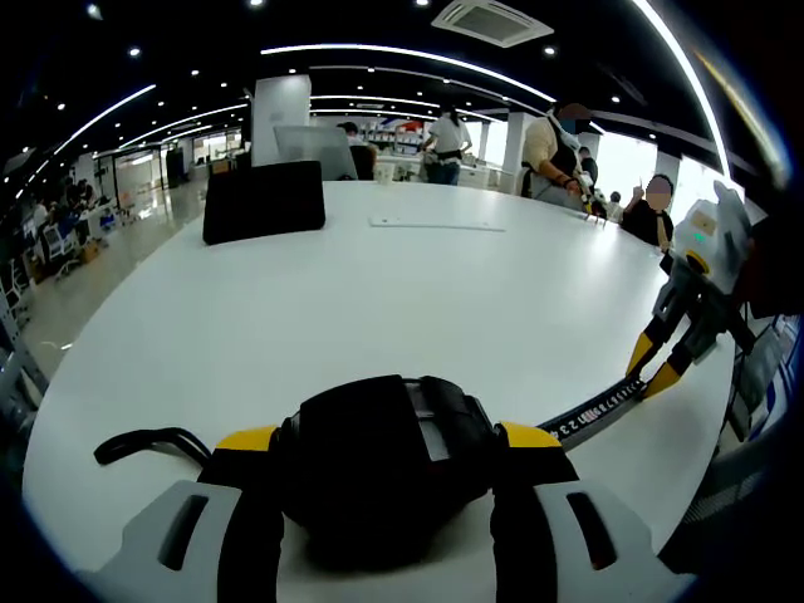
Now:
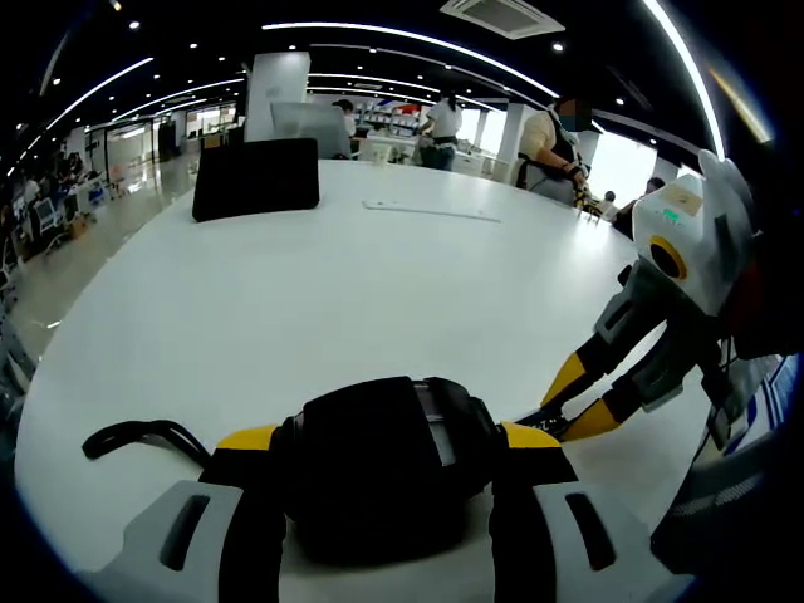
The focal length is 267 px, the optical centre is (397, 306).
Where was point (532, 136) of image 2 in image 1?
[534, 145]
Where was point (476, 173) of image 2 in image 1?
[483, 186]
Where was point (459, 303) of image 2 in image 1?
[467, 312]
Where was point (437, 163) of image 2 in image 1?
[443, 179]
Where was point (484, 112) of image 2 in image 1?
[485, 124]
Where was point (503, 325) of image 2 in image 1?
[513, 331]
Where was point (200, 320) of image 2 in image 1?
[212, 337]
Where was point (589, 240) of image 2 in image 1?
[598, 244]
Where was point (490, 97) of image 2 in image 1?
[490, 108]
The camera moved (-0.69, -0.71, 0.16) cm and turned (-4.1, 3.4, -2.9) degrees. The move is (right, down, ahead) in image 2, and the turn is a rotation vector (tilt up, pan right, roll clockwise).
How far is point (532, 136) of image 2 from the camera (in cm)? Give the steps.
Match in image 1: (534, 145)
Lens distortion: too large to triangulate
Depth ≈ 106.0 cm
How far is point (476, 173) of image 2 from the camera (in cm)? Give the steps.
Match in image 1: (483, 186)
Lens distortion: too large to triangulate
Depth ≈ 350.0 cm
